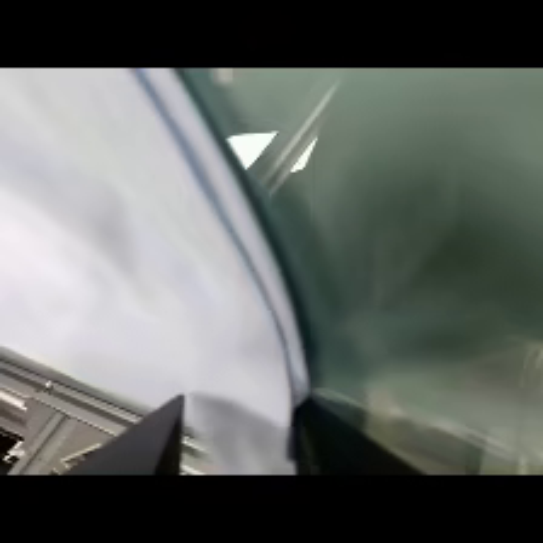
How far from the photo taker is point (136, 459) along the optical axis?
0.460 ft

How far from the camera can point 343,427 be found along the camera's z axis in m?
0.159

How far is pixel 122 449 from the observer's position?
5.70 inches
